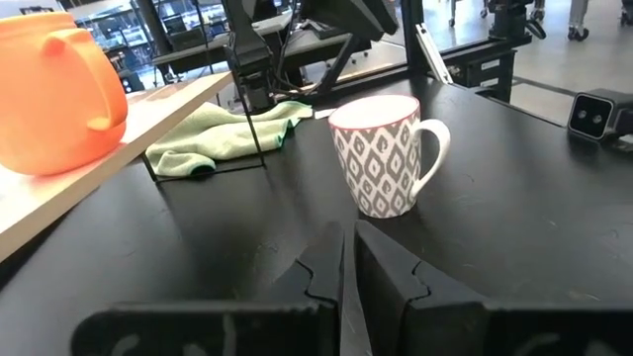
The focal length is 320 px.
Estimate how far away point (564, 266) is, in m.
0.232
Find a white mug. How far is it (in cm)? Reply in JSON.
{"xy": [377, 127], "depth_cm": 26.7}
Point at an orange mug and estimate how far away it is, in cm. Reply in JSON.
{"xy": [62, 95], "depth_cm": 19.3}
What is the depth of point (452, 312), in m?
0.043
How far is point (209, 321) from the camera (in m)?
0.035
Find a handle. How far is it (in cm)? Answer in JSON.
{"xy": [431, 125], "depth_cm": 27.1}
